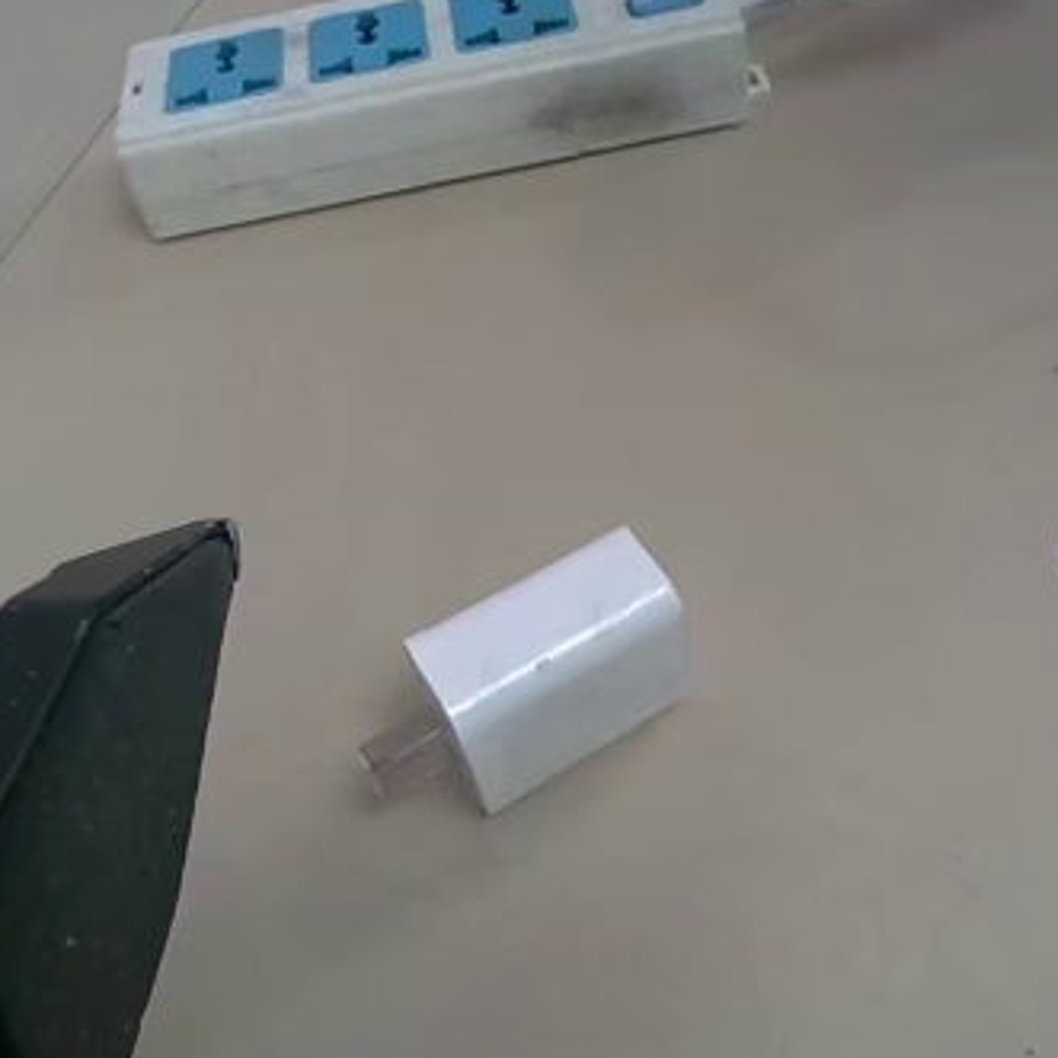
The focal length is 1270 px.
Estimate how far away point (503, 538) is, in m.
0.27
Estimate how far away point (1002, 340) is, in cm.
28.9
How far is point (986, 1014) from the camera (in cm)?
20.1
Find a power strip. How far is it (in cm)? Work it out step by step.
Position in the image: (580, 52)
Edges: (120, 145), (741, 21)
Apparent size = √((741 − 120)² + (145 − 21)²) = 633 px
Physical size ≈ 16.9 cm
Depth = focal length × physical size / apparent size = 1270 × 16.9 / 633 = 33.9 cm
